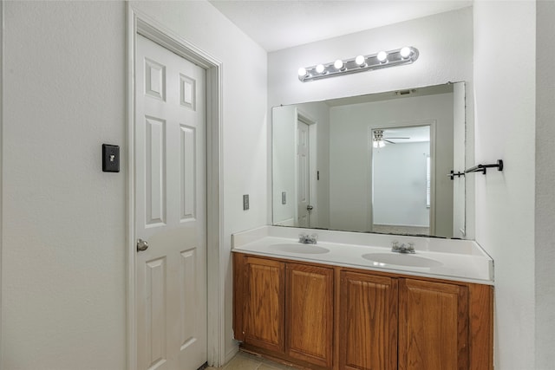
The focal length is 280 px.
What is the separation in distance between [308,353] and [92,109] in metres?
1.83

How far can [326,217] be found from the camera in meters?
2.33

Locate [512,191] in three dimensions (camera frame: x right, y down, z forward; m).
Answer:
(0.83, 0.02, 0.99)

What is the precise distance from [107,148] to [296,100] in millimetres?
1605

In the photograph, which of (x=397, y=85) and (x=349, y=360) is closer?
(x=349, y=360)

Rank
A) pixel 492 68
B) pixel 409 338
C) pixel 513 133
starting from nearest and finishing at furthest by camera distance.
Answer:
pixel 513 133 → pixel 492 68 → pixel 409 338

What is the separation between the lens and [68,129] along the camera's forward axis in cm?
108

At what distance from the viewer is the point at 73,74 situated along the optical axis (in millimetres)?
1100

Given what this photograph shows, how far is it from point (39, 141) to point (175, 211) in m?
0.80

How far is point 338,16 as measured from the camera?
197 centimetres

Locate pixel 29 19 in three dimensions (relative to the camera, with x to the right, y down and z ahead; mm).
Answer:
(-859, -575, 970)

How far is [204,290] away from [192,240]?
1.25 ft

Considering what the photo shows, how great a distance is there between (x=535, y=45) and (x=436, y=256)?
1.43 metres

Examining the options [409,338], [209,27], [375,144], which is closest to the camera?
[409,338]

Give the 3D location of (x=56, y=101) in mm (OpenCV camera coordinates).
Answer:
(-827, -312, 1047)

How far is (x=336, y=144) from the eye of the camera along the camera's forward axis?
2338 millimetres

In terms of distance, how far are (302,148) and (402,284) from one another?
133 cm

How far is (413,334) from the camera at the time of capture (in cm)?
153

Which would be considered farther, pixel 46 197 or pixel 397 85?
pixel 397 85

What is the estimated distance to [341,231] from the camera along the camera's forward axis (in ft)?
7.33

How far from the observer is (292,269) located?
6.11 ft

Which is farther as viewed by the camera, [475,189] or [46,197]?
[475,189]

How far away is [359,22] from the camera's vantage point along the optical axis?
2047 millimetres
